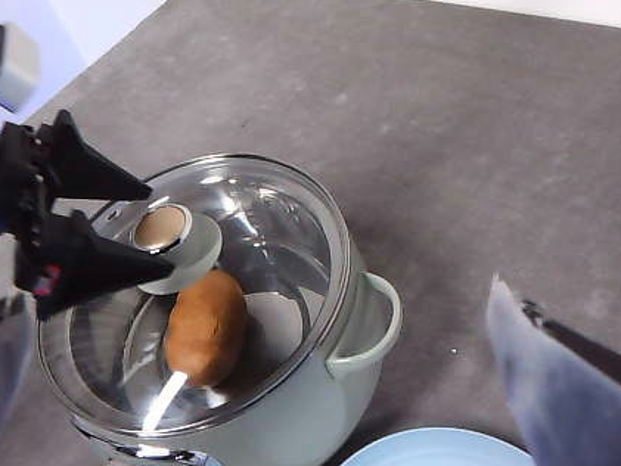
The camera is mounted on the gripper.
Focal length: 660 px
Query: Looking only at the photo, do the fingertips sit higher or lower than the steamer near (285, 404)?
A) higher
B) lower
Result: A) higher
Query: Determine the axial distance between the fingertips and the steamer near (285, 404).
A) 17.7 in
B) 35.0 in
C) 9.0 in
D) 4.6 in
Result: C) 9.0 in
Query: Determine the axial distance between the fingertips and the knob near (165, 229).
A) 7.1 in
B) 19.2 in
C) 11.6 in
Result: C) 11.6 in
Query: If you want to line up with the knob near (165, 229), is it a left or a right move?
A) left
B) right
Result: A) left
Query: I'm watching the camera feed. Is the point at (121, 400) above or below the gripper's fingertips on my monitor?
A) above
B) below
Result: B) below
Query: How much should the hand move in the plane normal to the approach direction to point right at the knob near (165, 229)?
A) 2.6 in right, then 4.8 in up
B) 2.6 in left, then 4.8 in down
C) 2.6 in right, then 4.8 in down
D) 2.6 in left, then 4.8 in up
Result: B) 2.6 in left, then 4.8 in down
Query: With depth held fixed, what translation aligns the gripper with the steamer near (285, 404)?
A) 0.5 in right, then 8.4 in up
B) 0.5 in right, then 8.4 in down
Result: B) 0.5 in right, then 8.4 in down
